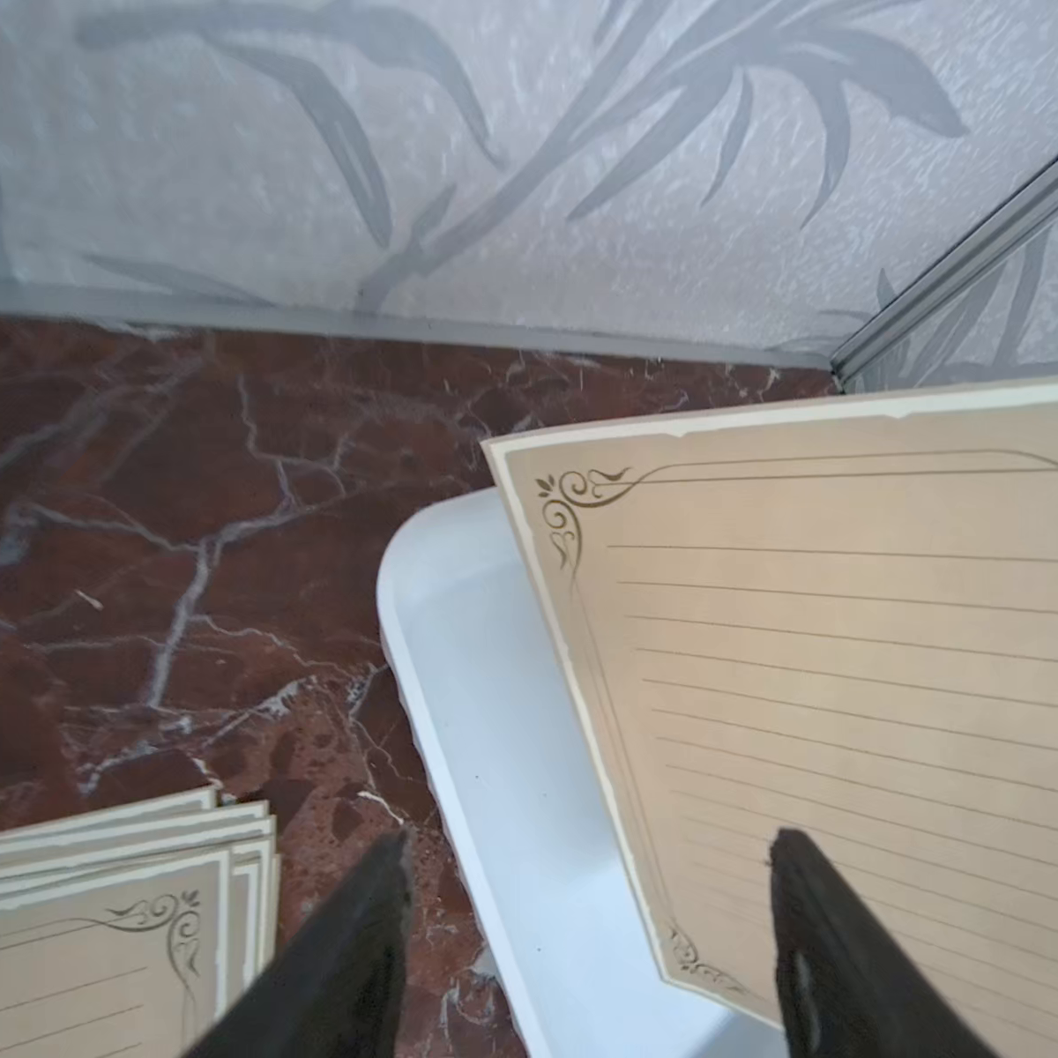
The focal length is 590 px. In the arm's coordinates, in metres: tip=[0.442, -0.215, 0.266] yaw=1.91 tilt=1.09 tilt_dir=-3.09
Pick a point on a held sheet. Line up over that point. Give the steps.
Held sheet: pixel (940, 686)
Where the gripper would land: (346, 897)
Error right in the image ≈ 0.087 m
Error up in the image ≈ 0.035 m
Image right, in the arm's axes = (cos(yaw), sin(yaw)) = (cos(1.91), sin(1.91)) = (-0.333, 0.943)
Image up, in the arm's axes = (-sin(yaw), cos(yaw)) = (-0.943, -0.333)
Move = error right × image right + error up × image up = 0.087 × (-0.333, 0.943) + 0.035 × (-0.943, -0.333) = (-0.062, 0.070) m
Target = tip + move = (0.442, -0.215) + (-0.062, 0.070) = (0.380, -0.145) m
Distance to move = √((-0.062)² + 0.070²) = 0.094 m
Lined up already (within 0.02 m)? 0.094 ≥ 0.02, so no
